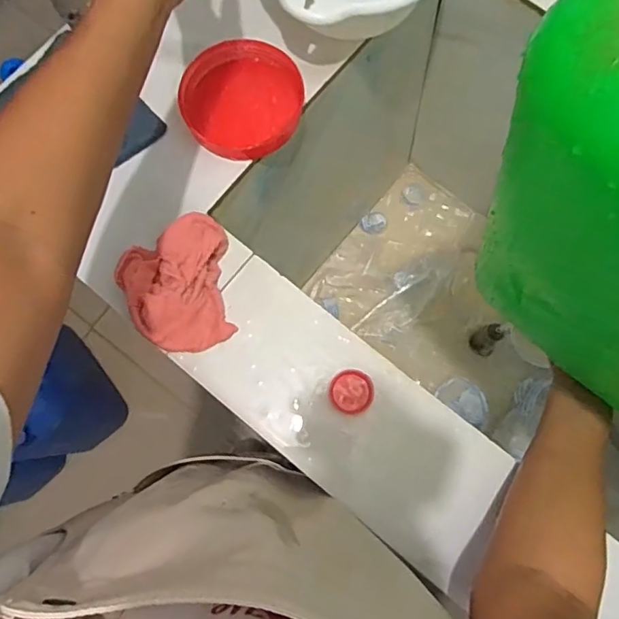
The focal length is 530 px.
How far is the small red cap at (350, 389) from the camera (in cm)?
47.9
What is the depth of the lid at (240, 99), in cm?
53.6
